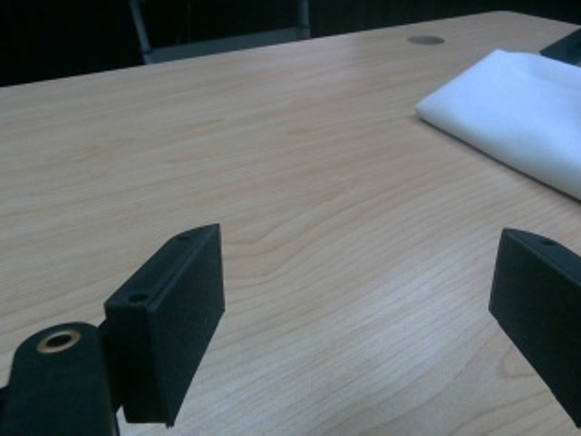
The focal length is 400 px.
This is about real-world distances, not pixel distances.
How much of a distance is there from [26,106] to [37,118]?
42 millimetres

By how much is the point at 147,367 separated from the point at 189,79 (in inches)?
15.95

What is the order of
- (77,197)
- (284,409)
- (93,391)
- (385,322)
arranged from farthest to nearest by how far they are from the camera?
(77,197) > (385,322) > (284,409) > (93,391)

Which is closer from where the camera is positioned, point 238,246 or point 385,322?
point 385,322

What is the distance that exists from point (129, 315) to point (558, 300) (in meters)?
0.079

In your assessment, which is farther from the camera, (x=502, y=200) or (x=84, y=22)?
(x=84, y=22)

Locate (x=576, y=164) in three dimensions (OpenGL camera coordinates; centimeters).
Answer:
(16.2, 3.0, -21.1)

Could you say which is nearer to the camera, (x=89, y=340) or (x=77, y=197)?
(x=89, y=340)

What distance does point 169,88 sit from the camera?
0.405m

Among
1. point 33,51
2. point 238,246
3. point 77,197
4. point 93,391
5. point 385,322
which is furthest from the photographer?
point 33,51

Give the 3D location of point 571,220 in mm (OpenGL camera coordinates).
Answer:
(156, -1, -206)

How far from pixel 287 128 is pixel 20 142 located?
0.208m

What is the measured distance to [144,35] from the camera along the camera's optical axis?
1638mm

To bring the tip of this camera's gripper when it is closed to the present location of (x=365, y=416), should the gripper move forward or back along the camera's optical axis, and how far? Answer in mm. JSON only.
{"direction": "forward", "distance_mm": 21}

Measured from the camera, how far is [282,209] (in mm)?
231

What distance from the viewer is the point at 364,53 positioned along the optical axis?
0.472 m

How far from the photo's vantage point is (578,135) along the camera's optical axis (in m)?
0.215

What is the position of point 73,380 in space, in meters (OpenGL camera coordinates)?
(-0.029, -0.022, -0.055)

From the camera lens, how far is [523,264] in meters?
0.085

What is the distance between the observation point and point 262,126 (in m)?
0.322

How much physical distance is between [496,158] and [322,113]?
0.480 ft

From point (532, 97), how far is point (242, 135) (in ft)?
0.691

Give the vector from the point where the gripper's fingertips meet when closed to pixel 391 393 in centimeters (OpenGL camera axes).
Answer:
(1.8, -5.5, -2.7)

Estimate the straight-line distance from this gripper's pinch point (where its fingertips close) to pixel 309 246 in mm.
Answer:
93

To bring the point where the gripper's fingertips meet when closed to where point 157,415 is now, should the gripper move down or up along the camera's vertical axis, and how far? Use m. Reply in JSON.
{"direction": "down", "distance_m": 0.027}

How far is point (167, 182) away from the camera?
263 millimetres

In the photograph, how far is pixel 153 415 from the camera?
0.072 meters
